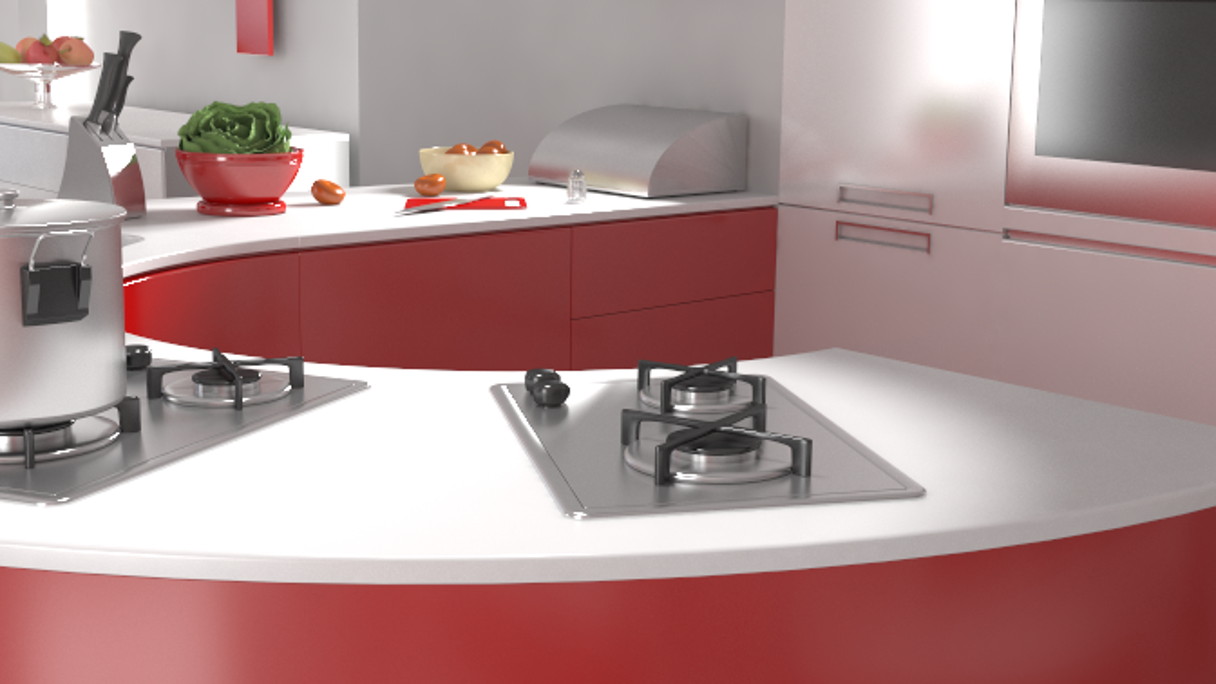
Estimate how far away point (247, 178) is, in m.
2.92
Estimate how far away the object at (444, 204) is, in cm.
315.6
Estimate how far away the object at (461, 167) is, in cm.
348.5
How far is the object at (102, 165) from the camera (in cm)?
284.4
